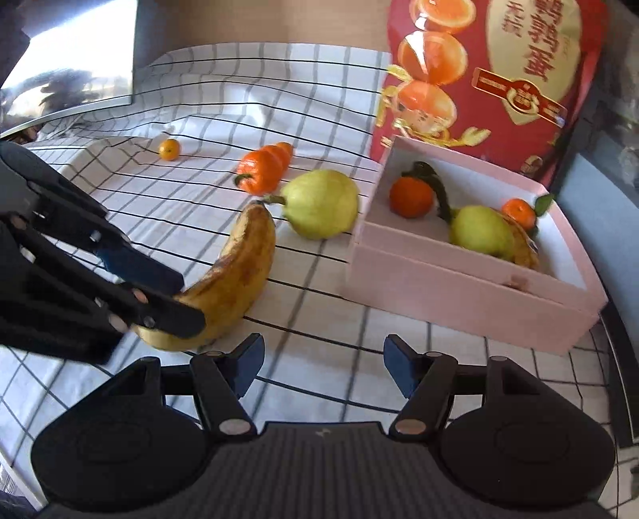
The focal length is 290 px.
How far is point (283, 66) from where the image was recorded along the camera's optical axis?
1.288 feet

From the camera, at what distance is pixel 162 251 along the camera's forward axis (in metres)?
0.235

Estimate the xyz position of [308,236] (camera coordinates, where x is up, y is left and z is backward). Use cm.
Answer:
(2.7, 1.1, -24.9)

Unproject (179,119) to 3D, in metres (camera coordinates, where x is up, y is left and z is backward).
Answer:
(0.246, 0.236, -0.406)

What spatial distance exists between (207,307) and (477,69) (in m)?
0.348

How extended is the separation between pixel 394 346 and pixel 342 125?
37.0 centimetres

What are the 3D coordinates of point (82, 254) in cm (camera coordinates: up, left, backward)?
(1.4, 23.5, -22.2)

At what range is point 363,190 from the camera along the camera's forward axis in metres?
0.338

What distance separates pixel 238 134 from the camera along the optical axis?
1.275ft

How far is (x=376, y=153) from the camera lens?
396mm

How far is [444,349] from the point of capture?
0.188 m

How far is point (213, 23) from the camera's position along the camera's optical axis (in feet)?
1.167

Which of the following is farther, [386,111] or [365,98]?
[365,98]

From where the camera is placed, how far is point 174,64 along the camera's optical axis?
0.404m

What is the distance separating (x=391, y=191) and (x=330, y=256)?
105 mm

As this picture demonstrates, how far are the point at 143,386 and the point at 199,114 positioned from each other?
46.5cm

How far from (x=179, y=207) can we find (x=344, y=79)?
12.00 inches

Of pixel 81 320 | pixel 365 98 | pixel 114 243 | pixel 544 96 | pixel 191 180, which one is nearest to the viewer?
pixel 81 320

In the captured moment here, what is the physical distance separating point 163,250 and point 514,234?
1.056 ft

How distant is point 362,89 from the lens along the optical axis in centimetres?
39.0

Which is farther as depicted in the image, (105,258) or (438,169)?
(438,169)

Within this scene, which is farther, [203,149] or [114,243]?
[203,149]

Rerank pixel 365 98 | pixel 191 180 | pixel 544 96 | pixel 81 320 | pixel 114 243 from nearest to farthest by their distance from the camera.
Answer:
pixel 81 320
pixel 114 243
pixel 544 96
pixel 191 180
pixel 365 98
